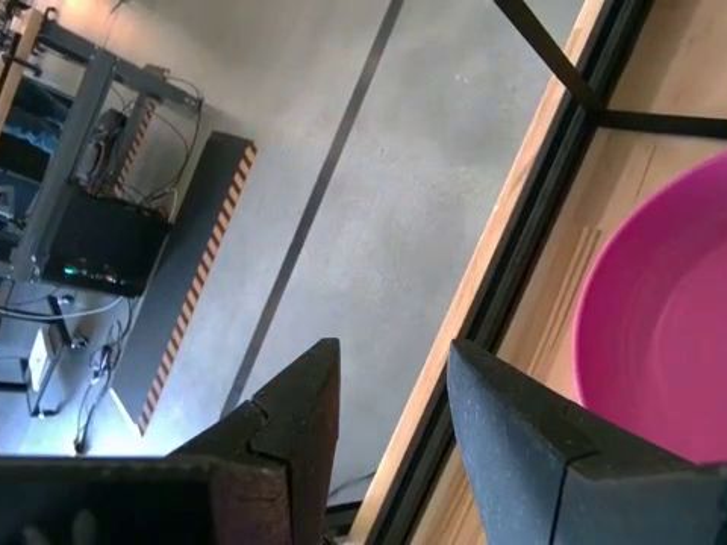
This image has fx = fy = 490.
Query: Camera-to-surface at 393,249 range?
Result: 156 cm
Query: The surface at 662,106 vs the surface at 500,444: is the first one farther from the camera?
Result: yes
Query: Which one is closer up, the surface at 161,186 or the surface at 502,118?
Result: the surface at 502,118
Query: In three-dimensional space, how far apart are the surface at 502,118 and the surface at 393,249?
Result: 50 cm
